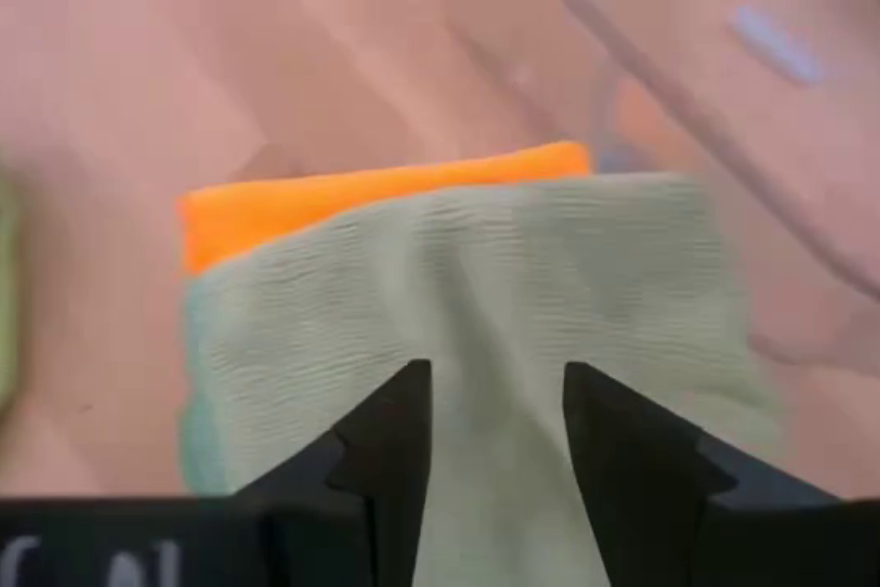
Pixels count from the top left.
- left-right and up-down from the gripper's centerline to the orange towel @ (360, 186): Left 45 mm, up 25 mm
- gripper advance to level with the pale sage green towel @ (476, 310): 44 mm
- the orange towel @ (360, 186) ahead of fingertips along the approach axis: 88 mm
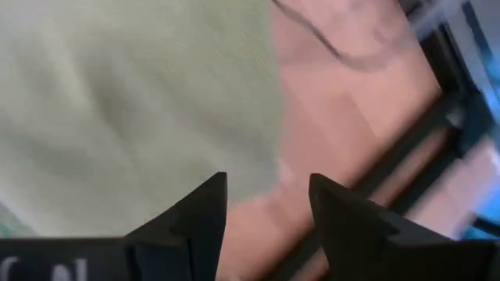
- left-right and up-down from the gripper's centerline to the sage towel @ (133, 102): Left 100 mm, up 13 mm
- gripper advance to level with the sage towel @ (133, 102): 95 mm
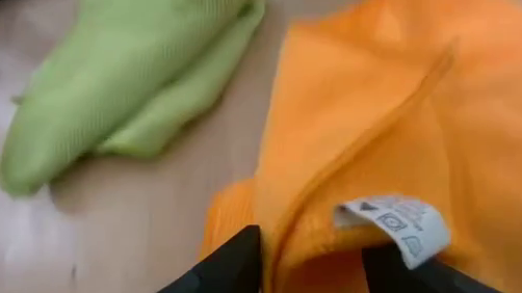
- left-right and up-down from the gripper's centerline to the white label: Right 16 mm, up 17 mm
